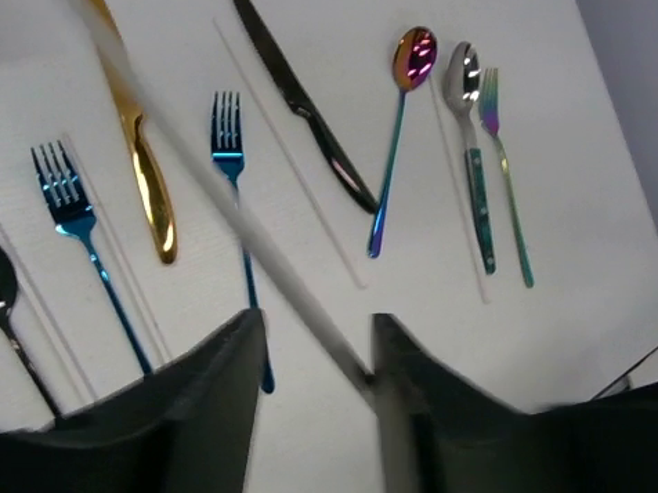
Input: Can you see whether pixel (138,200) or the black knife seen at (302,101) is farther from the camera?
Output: the black knife seen at (302,101)
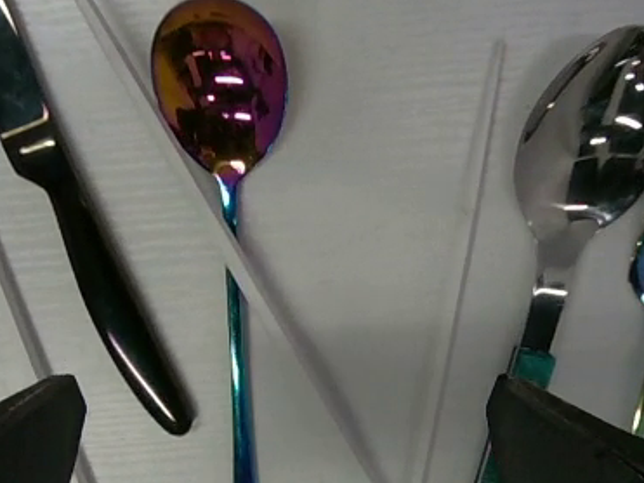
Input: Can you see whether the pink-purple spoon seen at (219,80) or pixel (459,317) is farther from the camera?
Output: pixel (459,317)
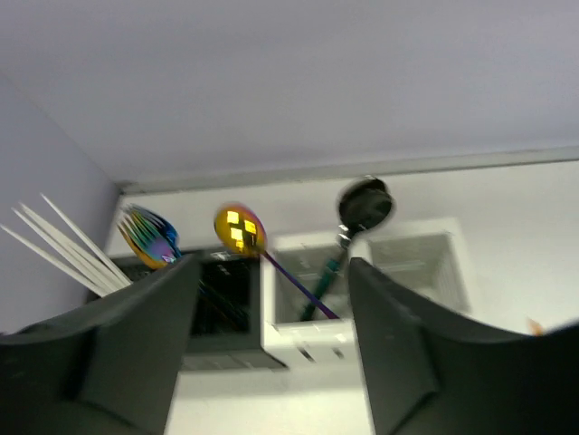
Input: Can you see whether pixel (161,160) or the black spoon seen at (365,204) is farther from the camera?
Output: pixel (161,160)
